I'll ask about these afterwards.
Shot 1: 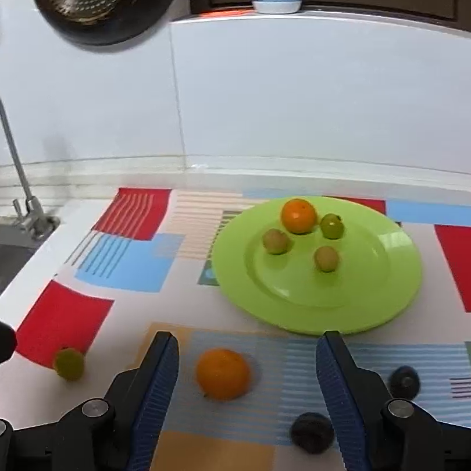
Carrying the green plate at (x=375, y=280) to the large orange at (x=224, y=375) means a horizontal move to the left in the frame.
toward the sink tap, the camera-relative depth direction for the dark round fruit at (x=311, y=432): farther
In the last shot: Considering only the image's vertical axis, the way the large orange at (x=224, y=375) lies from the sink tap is down.
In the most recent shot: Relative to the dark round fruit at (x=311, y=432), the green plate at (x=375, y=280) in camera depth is farther.
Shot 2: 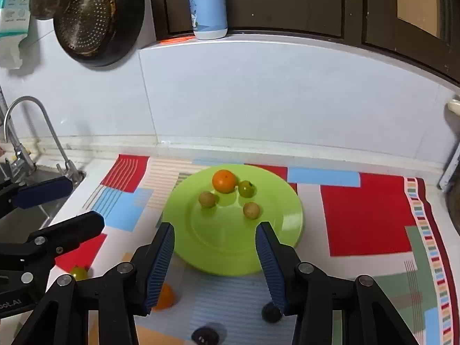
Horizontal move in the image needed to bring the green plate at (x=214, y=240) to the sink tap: left.
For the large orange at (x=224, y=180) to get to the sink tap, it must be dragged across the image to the left.
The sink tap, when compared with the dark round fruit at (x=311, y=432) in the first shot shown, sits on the left.
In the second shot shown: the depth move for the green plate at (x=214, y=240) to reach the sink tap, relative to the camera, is farther
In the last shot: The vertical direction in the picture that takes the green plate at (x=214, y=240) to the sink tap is up.
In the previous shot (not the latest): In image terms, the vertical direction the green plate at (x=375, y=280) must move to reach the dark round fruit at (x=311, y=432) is down.
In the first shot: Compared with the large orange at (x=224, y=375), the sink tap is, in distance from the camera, farther.
